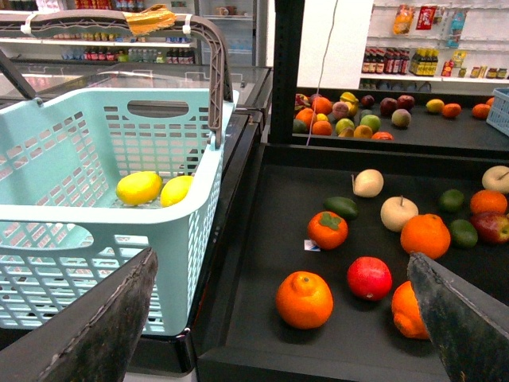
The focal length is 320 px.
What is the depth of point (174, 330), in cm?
33.1
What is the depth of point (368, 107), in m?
1.650
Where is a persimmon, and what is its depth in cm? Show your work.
Pixel: (326, 229)
Edge pixels: (313, 216), (342, 243)
Apparent span = sqrt((342 - 313)^2 + (243 - 216)^2) = 40 px
True span: about 8.5 cm
Distance = focal length * true span / apparent span = 320 * 8.5 / 40 = 68.0 cm
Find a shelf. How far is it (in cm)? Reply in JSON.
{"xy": [270, 319], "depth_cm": 54.2}
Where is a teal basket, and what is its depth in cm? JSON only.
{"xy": [104, 239], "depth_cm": 24.0}
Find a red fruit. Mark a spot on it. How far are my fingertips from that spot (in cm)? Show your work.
Where the fingertips would meet: pixel (282, 261), depth: about 10.2 cm
Red fruit: pixel (370, 277), depth: about 55.7 cm
Ahead = object depth - fingertip depth = 55.7 - 10.2 = 45.5 cm
Right of the fingertips: about 19.5 cm
Down from the fingertips: about 12.5 cm
Straight-line distance = sqrt(ahead^2 + right^2 + down^2) = sqrt(45.5^2 + 19.5^2 + 12.5^2) = 51.1 cm
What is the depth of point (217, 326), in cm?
45.0
